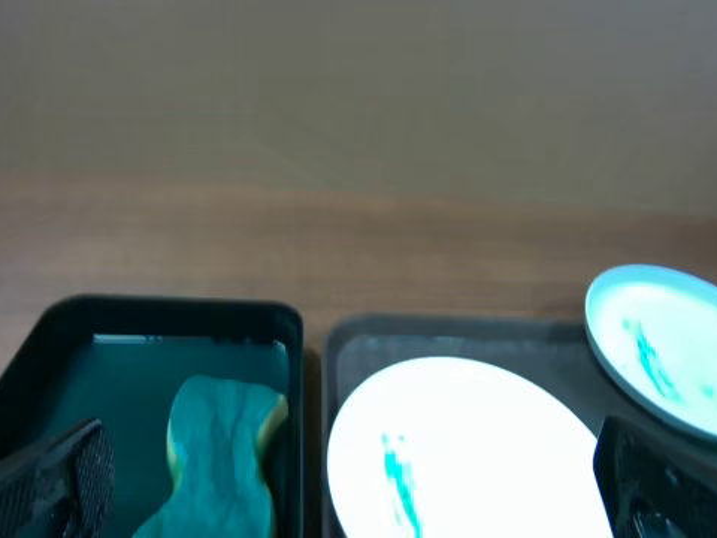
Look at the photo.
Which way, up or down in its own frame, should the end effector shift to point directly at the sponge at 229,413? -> Down
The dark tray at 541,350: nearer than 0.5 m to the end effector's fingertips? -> Yes
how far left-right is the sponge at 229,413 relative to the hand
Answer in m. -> Left 0.076 m
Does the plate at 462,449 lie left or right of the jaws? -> Right
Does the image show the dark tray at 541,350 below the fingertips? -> No
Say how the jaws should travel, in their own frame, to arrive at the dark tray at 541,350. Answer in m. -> Right 0.163 m; down 0.174 m; forward 0.276 m
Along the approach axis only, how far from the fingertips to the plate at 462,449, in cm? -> 17.1 cm
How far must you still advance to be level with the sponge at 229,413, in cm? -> 15.7 cm
